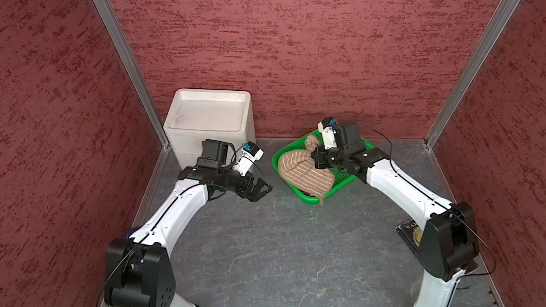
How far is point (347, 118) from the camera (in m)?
1.185
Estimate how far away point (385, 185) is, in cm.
60.2
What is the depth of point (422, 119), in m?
1.190
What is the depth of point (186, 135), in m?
0.914
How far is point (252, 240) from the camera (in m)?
0.934
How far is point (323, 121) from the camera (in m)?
0.813
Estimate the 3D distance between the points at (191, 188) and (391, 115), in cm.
91.6
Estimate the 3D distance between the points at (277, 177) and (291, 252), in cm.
25.3
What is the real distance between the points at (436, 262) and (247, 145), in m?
0.508
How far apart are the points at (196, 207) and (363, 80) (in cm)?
77.7
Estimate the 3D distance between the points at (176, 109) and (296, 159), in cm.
47.0
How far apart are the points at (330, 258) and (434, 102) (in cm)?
75.3
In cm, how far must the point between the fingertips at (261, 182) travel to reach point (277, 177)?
7.6
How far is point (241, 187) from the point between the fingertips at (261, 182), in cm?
10.2
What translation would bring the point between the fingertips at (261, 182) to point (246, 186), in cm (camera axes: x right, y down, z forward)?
-3.2, 0.6, -10.3
